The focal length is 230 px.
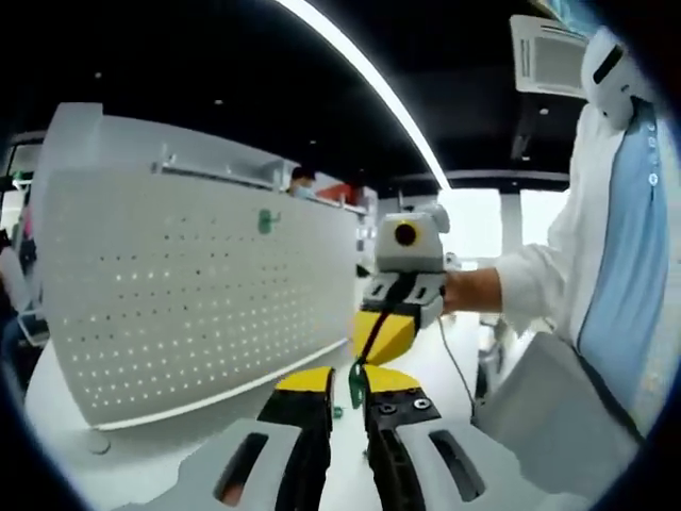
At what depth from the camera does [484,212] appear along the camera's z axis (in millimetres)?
4421

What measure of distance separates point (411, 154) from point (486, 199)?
2.207m

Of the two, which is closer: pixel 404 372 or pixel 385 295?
pixel 385 295

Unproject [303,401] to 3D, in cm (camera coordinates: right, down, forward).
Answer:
(-1.6, 5.6, 7.6)

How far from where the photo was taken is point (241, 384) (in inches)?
13.62

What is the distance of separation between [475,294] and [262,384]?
409 mm

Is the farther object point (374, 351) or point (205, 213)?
point (205, 213)

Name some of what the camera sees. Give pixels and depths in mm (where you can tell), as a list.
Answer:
- white perforated mounting plate (192, 309): 280 mm
- white table (138, 452)
- small green hook assembly (356, 383)

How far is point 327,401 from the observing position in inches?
3.11

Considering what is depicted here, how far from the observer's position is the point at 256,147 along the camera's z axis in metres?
3.027

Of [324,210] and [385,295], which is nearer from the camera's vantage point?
[385,295]

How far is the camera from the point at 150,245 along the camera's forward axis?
0.734ft

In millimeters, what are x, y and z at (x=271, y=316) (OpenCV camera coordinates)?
(-139, 108, 414)

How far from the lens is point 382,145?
11.744ft

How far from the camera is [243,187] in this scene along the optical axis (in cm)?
34.6

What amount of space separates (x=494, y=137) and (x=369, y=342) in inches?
159.09

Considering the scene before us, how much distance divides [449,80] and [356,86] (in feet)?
3.554

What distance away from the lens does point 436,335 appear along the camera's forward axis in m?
0.648
